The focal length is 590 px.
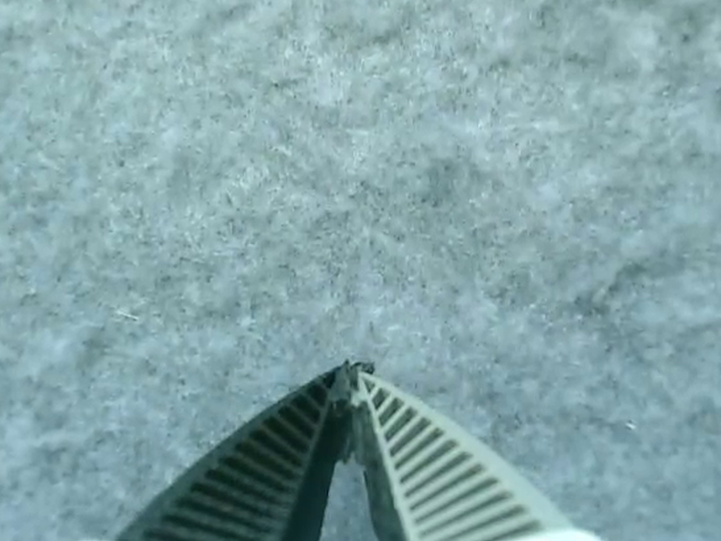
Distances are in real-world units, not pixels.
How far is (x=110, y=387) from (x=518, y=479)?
104 mm

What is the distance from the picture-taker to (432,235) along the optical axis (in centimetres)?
13.9

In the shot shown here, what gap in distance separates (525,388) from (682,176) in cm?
5.9

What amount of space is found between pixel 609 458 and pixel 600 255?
0.044 metres

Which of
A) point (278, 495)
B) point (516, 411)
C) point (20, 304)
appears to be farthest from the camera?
point (20, 304)

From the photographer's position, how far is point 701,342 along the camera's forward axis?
12.6cm

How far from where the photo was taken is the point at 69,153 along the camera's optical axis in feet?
0.520

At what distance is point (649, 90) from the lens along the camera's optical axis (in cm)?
13.5

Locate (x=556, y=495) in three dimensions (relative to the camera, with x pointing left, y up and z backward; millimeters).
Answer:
(-43, -49, -127)

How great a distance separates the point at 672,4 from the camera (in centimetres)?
13.6

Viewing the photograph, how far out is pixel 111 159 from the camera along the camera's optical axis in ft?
0.512

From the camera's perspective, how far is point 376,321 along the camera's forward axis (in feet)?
0.455

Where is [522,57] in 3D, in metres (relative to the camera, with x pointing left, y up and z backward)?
(-0.038, 0.050, -0.141)

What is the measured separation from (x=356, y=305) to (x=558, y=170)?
5.6 centimetres

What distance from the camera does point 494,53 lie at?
14.2 cm

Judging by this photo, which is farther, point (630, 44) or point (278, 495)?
point (630, 44)

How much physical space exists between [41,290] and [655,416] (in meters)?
0.150

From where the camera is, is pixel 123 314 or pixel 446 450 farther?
pixel 123 314

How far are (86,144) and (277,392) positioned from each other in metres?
0.082

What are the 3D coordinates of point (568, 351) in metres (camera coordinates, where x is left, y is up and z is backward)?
(-0.046, -0.018, -0.131)

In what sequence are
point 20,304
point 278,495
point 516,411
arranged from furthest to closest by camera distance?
1. point 20,304
2. point 516,411
3. point 278,495

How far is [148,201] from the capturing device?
0.153 m

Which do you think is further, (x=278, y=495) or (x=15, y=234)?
(x=15, y=234)
